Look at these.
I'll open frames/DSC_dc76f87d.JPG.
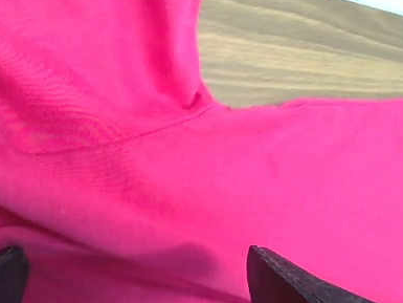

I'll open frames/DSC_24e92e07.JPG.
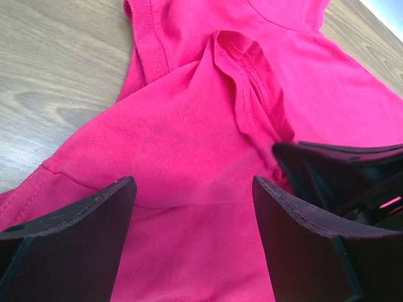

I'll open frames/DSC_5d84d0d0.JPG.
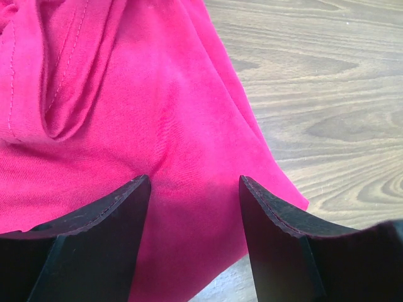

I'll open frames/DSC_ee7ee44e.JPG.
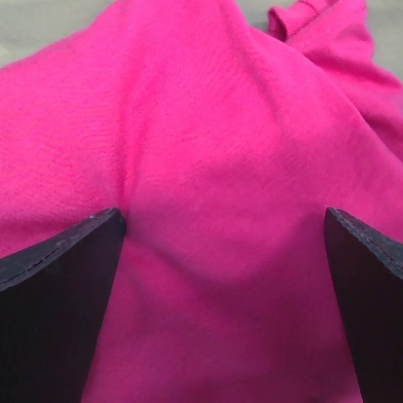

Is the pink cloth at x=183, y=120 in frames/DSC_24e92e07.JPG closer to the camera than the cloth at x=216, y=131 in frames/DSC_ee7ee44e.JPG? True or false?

False

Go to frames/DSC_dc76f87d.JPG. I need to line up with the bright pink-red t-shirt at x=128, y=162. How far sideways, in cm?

left: 0.3

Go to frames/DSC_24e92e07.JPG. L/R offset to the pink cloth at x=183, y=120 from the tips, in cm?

left: 0.9

